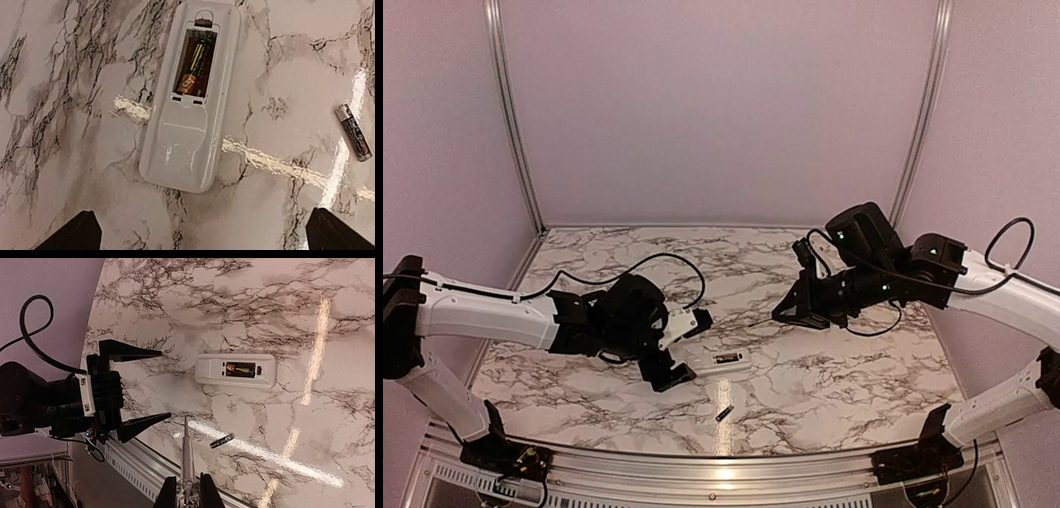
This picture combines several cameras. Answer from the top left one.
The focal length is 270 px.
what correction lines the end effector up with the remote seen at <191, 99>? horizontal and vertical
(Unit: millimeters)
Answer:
left: 7 millimeters, then up: 10 millimeters
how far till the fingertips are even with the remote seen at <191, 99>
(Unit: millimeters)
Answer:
about 88 millimeters
